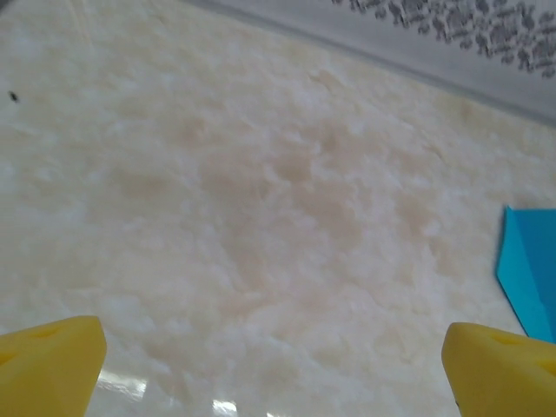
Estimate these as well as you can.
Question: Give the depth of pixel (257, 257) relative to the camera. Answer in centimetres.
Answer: about 29.7 centimetres

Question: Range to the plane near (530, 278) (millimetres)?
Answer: about 340 millimetres

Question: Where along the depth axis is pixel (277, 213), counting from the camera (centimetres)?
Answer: about 32.0 centimetres

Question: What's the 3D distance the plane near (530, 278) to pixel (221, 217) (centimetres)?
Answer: about 31.2 centimetres

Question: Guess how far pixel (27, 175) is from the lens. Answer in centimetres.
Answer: about 29.0 centimetres

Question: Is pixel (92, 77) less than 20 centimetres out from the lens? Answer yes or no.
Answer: no

